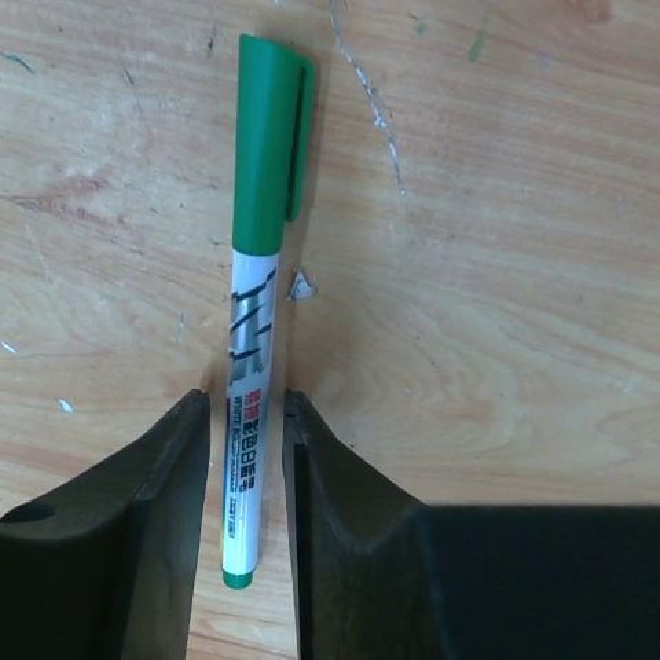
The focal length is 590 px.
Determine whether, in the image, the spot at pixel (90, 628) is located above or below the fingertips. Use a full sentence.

The spot at pixel (90, 628) appears below the fingertips in the image.

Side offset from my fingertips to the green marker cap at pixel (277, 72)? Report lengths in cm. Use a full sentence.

In the left-right direction, the green marker cap at pixel (277, 72) is displaced from the claw by 0.7 cm right.

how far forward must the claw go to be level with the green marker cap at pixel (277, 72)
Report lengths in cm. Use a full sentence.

Looking down the gripper's axis, the fingertips are behind the green marker cap at pixel (277, 72) by 2.7 cm.

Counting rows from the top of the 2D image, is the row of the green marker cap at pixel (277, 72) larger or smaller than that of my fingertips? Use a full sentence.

The row number is smaller for the green marker cap at pixel (277, 72).

